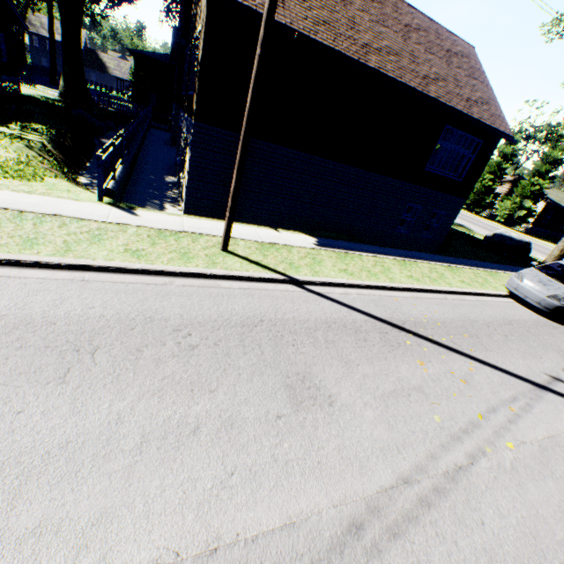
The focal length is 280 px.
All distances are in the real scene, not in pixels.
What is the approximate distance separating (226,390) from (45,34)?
102 m

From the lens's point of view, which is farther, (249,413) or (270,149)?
(270,149)

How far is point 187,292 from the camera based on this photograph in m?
5.30

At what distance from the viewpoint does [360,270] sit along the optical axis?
27.7ft

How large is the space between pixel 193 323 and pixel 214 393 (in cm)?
139

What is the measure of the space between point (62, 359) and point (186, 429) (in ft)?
5.78

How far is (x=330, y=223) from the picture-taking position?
46.1 ft

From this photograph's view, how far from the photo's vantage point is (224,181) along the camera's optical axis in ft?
37.1

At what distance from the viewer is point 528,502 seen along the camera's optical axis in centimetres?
342

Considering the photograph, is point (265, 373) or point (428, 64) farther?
point (428, 64)

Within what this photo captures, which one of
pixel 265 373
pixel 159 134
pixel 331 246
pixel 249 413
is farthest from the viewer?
pixel 159 134

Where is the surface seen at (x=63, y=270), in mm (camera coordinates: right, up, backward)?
(-3758, 190, -4859)

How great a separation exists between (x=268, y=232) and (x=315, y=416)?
259 inches

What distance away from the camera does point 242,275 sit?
20.4ft

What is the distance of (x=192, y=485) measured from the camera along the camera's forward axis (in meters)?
2.63

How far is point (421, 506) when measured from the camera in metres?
3.04

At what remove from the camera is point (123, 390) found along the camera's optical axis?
10.7 feet

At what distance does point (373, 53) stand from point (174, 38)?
2203 cm

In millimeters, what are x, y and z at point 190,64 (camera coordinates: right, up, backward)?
(-4030, 9599, -12461)

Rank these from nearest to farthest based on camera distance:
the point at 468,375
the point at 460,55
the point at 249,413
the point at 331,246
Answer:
the point at 249,413
the point at 468,375
the point at 331,246
the point at 460,55

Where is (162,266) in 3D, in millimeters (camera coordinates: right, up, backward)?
(-2382, 308, -5625)

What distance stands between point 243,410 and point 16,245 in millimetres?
4935

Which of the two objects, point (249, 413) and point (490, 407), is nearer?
point (249, 413)
